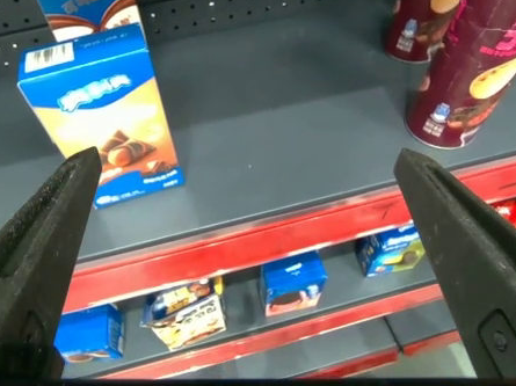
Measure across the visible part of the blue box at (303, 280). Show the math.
Real span ≈ 10.3 cm
Endpoints: (261, 290), (326, 276)
Span in pixels = √((326 - 261)² + (290 - 276)²) = 66 px
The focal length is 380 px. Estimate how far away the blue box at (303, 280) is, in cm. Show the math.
Distance = focal length × real span / span in pixels = 380 × 10.3 / 66 = 59.3 cm
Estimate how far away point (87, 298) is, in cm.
33.9
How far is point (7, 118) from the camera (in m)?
0.439
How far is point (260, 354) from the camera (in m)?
1.011
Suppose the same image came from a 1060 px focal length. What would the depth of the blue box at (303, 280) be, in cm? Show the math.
Distance = focal length × real span / span in pixels = 1060 × 10.3 / 66 = 165.4 cm
